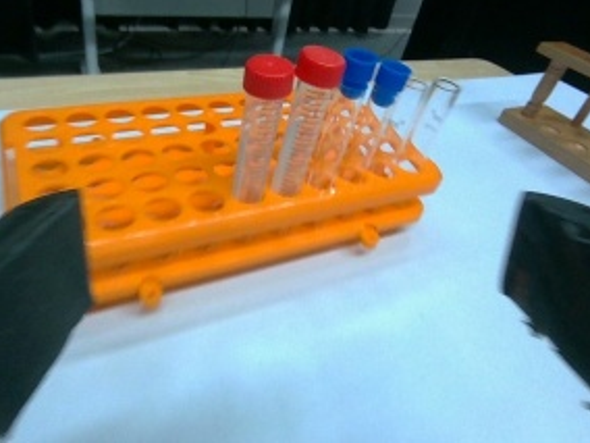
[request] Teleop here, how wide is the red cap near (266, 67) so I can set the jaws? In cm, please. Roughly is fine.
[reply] roughly 2 cm
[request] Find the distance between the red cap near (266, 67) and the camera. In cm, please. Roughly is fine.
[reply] roughly 20 cm
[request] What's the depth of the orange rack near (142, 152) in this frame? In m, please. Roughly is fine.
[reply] roughly 0.25 m
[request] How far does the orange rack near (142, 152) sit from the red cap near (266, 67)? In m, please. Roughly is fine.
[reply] roughly 0.09 m
